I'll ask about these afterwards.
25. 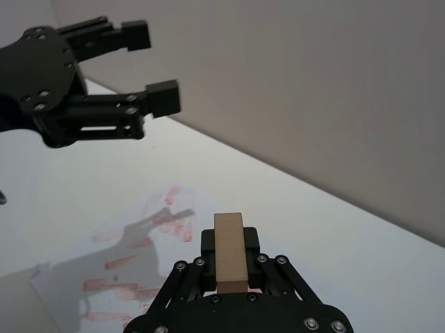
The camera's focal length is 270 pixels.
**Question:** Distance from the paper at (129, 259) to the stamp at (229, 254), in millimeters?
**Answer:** Looks like 196 mm.

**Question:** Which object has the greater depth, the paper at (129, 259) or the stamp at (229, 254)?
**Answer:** The paper is further away.

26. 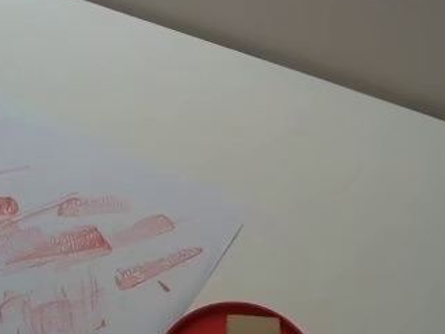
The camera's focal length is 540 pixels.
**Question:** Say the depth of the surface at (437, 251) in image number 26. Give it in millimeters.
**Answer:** The surface at (437, 251) in image number 26 sits about 262 mm away.

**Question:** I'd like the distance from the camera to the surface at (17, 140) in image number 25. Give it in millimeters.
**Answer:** Around 484 mm.

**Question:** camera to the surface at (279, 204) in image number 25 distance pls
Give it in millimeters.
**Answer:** Somewhere near 374 mm.

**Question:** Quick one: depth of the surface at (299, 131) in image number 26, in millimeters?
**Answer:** About 319 mm.

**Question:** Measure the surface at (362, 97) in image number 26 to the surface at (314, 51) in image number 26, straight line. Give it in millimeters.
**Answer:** ~44 mm

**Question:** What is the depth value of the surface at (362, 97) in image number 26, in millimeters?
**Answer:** Somewhere near 347 mm.

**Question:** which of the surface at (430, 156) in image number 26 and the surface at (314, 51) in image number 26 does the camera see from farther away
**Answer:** The surface at (314, 51) in image number 26, by depth.

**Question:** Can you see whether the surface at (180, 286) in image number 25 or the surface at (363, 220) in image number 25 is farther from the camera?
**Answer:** I'd go with the surface at (363, 220) in image number 25.

